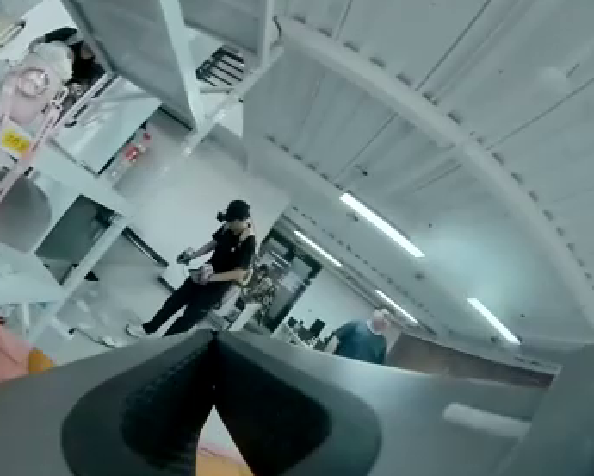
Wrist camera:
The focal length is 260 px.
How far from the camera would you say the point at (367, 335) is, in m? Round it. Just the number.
2.71
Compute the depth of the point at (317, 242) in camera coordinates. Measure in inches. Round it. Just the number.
204
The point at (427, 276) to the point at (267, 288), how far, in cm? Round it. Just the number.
280
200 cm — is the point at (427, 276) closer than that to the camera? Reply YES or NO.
NO
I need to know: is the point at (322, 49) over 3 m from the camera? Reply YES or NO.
NO
